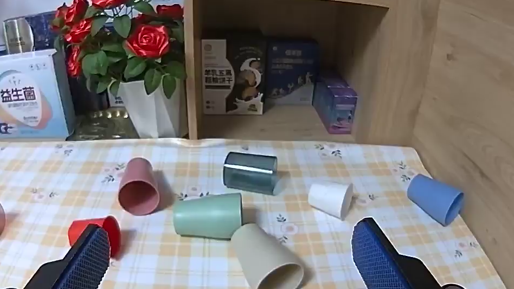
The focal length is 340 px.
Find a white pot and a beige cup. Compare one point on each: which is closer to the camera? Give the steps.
White pot: pixel (156, 116), depth ~ 73.9 cm
Beige cup: pixel (261, 248), depth ~ 42.6 cm
Compare the depths: 42.6 < 73.9
Closer to the camera: beige cup
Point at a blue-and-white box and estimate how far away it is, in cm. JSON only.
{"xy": [26, 94], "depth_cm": 78.1}
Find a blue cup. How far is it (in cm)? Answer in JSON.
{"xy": [439, 199], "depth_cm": 51.5}
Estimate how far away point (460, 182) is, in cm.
55.6
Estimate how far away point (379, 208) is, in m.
0.57
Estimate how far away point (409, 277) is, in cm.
7.7
